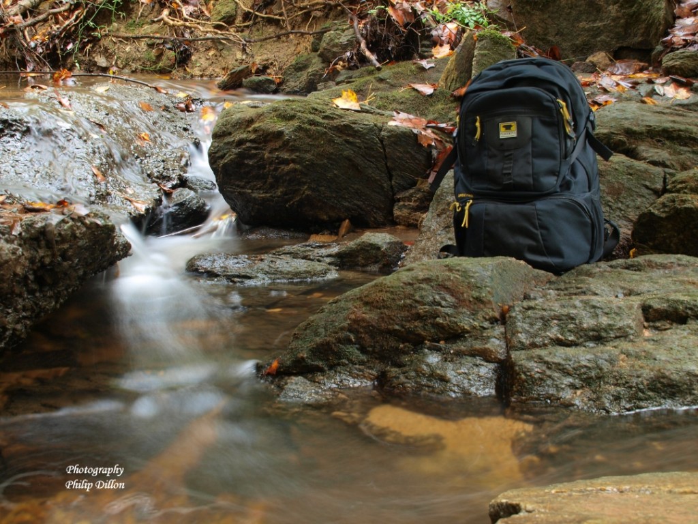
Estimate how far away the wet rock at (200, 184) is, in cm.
585.9
